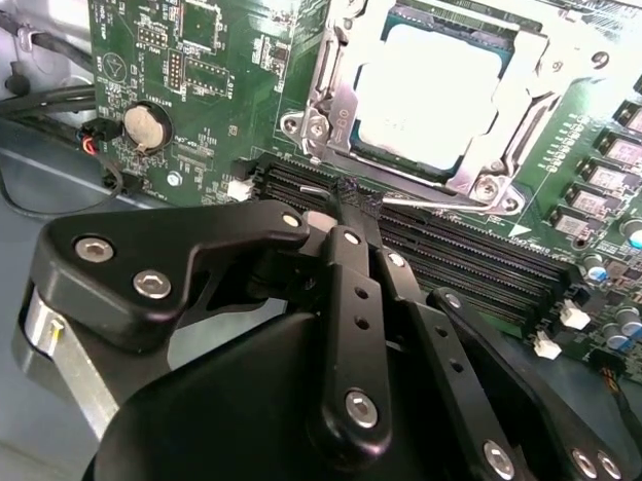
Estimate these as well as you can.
<question>Is point (539,295) more than 40 cm from where the picture was taken? Return a boolean.</question>
<answer>False</answer>
<question>Depth estimate for point (332,225), please.</question>
<answer>13.2 cm</answer>
<question>Which is closest to the camera between point (619,259) and point (383,287)?</question>
<answer>Point (383,287)</answer>
<question>Estimate how far from the lens point (269,11) is.</question>
<answer>14.8 cm</answer>
